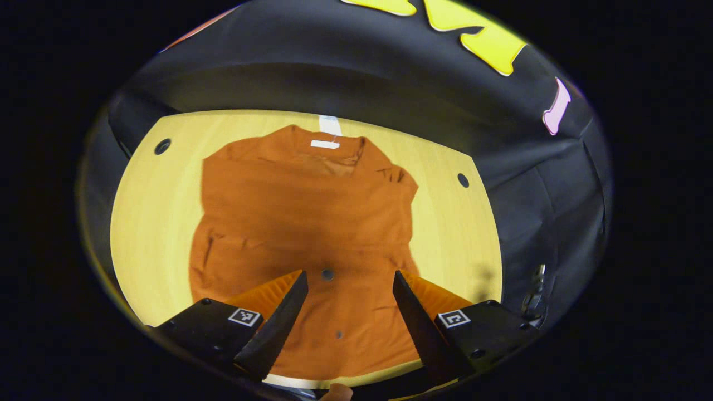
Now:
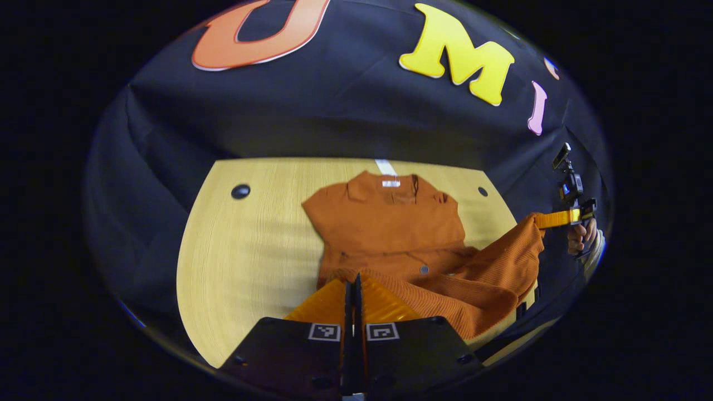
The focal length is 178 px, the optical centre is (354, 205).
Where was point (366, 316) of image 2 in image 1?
on the gripper
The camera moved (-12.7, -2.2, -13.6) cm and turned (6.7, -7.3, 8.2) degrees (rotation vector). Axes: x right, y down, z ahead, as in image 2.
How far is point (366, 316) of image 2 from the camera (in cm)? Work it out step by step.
In image 1: it moves with the camera, so can't triangulate
Estimated depth: about 8.2 cm
